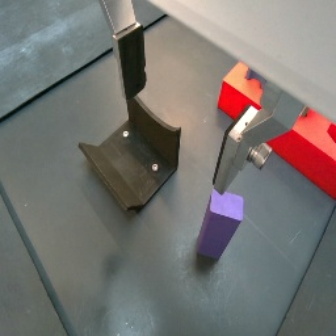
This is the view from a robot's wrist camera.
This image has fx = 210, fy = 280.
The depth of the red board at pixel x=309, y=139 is 12.2 inches.
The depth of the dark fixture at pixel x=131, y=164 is 13.4 inches.
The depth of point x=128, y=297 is 10.3 inches.
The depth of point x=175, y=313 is 10.0 inches.
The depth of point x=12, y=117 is 15.5 inches.
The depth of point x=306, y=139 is 12.3 inches.
